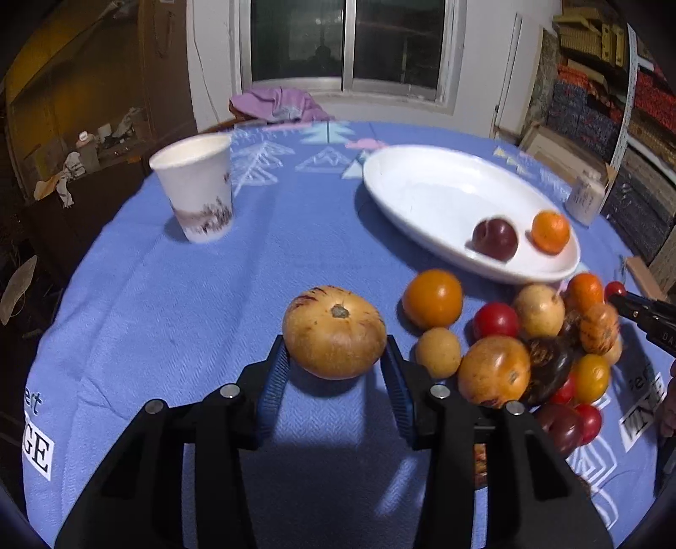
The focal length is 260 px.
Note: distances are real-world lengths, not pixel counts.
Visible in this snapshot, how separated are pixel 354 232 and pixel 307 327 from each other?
0.140m

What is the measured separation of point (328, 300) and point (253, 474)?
96 millimetres

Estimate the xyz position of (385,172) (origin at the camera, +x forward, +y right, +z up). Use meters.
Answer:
(0.277, 0.059, 0.121)

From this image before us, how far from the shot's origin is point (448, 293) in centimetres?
14.1

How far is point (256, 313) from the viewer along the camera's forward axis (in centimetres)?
16.4

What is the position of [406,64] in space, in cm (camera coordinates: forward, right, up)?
(102.4, 39.7, 117.0)

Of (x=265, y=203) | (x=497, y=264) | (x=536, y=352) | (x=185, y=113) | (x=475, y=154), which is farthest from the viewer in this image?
(x=185, y=113)

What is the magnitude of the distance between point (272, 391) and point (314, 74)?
1504mm

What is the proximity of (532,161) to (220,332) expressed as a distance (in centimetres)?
73.2

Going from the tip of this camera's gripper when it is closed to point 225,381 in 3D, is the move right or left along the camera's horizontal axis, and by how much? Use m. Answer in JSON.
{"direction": "left", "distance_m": 0.061}

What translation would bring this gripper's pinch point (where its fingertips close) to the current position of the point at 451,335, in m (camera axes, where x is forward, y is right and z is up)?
(0.002, 0.065, 0.003)

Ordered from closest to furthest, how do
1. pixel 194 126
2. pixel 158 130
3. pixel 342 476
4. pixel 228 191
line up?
pixel 342 476, pixel 228 191, pixel 158 130, pixel 194 126

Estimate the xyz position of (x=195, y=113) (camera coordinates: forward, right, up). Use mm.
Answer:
(1008, -719, 855)

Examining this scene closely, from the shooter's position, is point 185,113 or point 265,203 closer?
point 265,203

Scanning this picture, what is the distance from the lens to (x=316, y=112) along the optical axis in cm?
85.9

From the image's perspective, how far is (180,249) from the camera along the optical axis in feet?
0.668

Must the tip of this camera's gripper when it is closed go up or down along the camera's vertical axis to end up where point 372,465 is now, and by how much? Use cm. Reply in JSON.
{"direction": "down", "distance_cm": 5.7}

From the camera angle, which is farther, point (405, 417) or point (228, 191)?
point (228, 191)

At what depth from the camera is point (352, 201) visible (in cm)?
26.4

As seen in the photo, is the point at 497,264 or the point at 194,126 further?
the point at 194,126

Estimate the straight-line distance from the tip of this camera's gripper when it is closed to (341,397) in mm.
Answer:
29

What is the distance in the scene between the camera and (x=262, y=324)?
0.158 m

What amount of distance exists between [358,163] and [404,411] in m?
0.335

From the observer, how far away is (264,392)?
0.260ft

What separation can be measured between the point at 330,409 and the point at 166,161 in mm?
230

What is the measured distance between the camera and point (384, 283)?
0.612ft

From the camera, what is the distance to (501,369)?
10.5 cm
